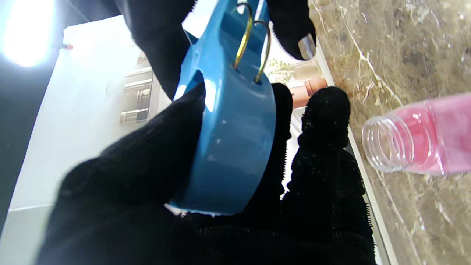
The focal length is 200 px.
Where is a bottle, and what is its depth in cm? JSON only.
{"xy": [416, 136], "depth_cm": 15.0}
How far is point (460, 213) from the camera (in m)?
0.24
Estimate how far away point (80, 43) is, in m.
0.99
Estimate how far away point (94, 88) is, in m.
0.85
